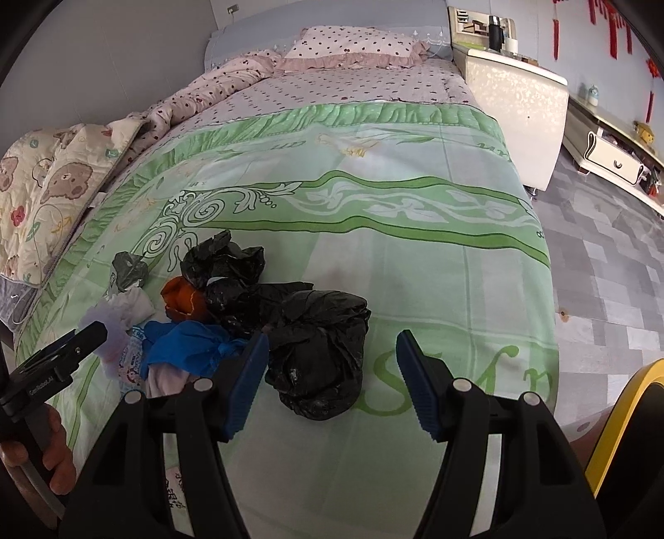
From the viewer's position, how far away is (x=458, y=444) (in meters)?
0.049

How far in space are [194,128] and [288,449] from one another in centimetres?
95.2

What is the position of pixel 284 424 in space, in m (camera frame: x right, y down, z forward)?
(-0.033, 0.105, 0.148)

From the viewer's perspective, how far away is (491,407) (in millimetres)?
65

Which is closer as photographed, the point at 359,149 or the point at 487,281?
the point at 487,281

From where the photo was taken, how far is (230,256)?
0.701ft

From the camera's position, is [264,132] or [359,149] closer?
[359,149]

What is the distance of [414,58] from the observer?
2.991ft

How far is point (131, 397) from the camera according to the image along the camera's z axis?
6.0 centimetres

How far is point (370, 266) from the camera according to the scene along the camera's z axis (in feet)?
0.705

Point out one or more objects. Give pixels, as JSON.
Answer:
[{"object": "yellow-rimmed bin", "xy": [623, 415]}]

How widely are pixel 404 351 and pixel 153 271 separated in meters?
0.326

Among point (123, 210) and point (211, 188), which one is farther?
point (123, 210)

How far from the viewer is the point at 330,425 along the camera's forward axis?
0.143 metres

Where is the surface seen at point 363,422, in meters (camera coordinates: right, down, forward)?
(0.019, 0.097, 0.141)

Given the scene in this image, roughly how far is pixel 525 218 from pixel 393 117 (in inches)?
13.02

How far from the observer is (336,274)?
220 mm

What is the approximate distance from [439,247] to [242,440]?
22.3cm
